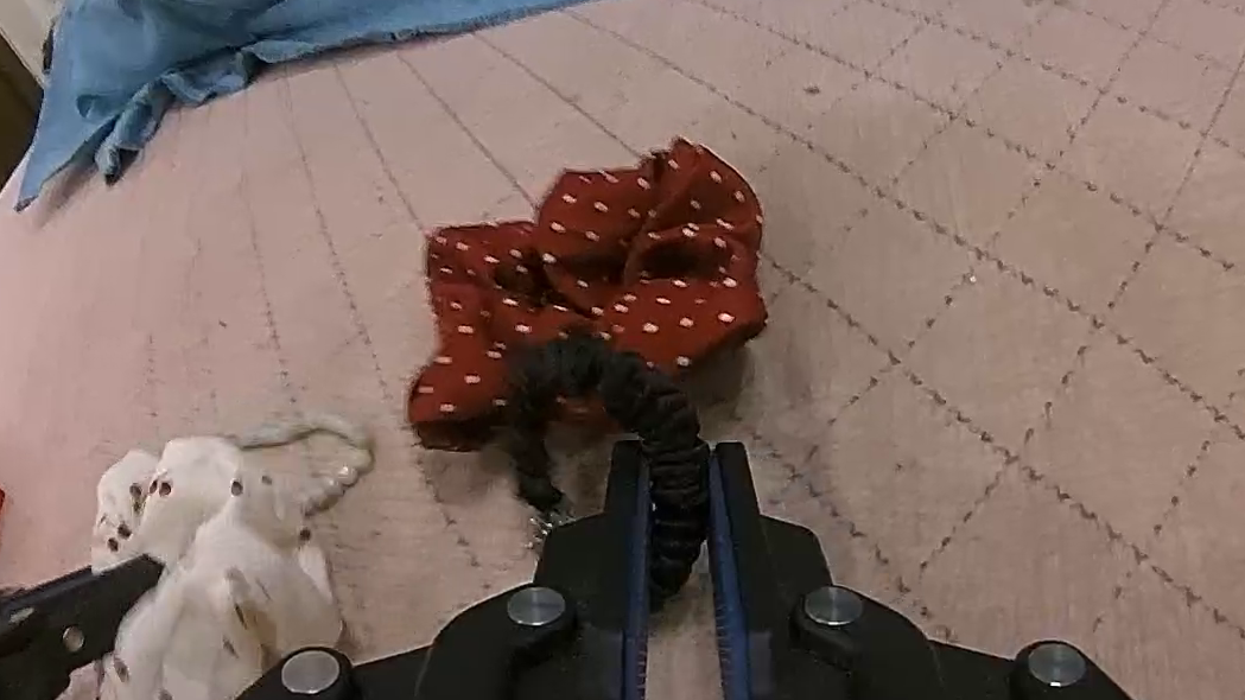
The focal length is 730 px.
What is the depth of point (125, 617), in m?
0.116
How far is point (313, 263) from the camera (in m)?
0.256
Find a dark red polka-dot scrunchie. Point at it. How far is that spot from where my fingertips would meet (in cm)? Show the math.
Where the fingertips would meet: pixel (673, 473), depth ≈ 12.9 cm
Dark red polka-dot scrunchie: pixel (643, 259), depth ≈ 16.0 cm
Forward = object depth - fingertip depth = 16.0 - 12.9 = 3.1 cm
Right of the fingertips ≈ -0.6 cm
Down from the fingertips ≈ -3.9 cm
Distance = √(forward² + right² + down²) = √(3.1² + (-0.6)² + (-3.9)²) = 5.0 cm
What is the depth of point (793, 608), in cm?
7.8
